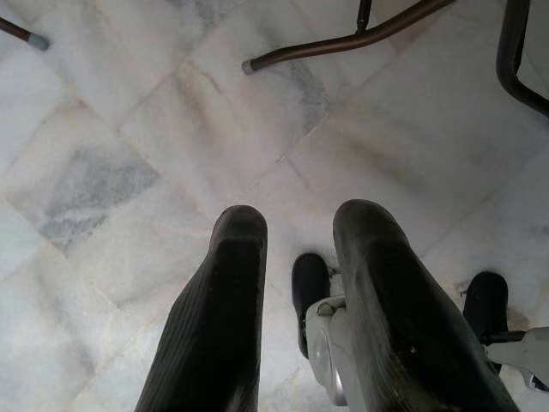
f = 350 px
Question: Give me the range from the camera to the point at (500, 384).
Answer: About 5.9 centimetres

Question: 40 centimetres — is the point at (139, 292) closer than that to the camera? Reply YES or NO.
Answer: NO

Question: distance from camera to the point at (111, 166)?
Answer: About 69.1 centimetres

